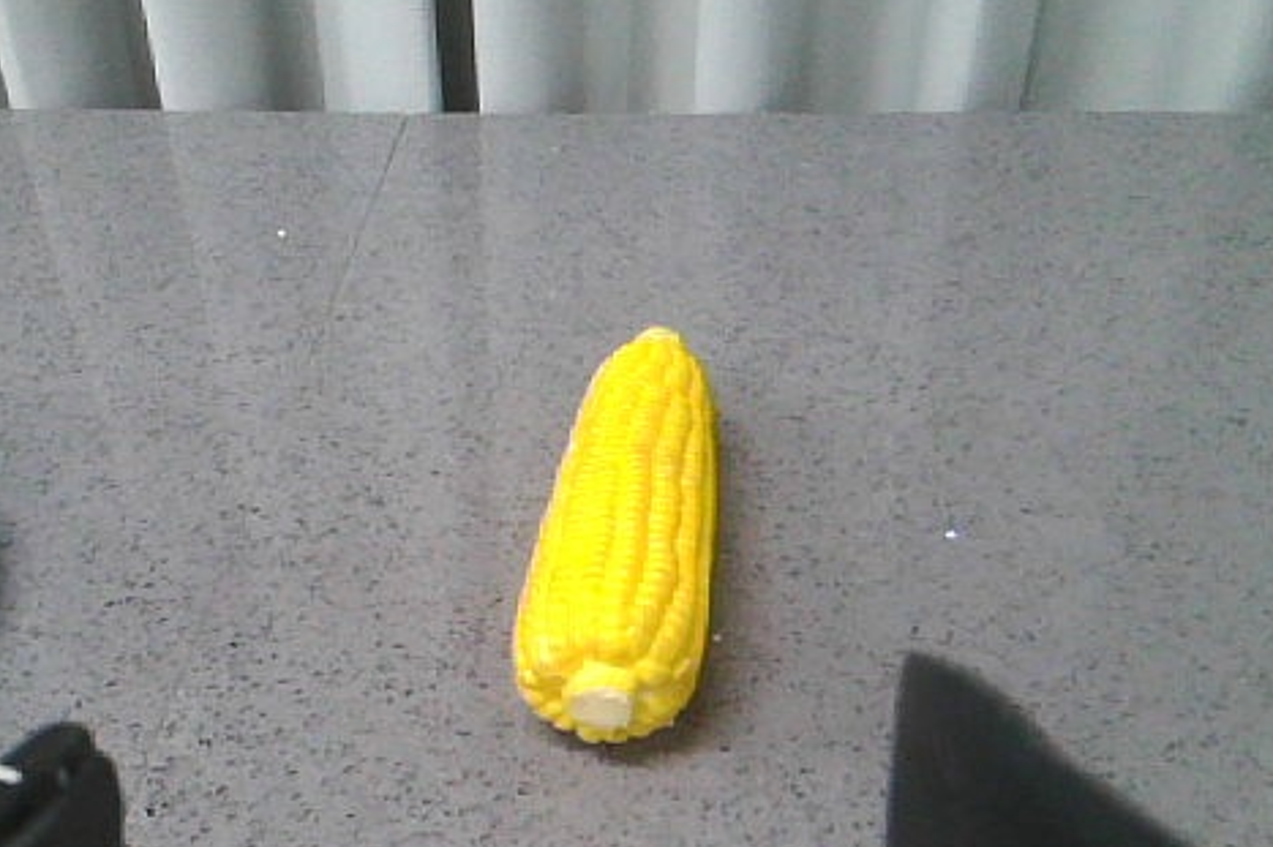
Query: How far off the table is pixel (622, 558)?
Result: 47 mm.
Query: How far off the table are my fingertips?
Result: 185 mm.
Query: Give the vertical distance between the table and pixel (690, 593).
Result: 39 mm.
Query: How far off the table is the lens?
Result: 280 mm.
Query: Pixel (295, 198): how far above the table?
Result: 0 mm.
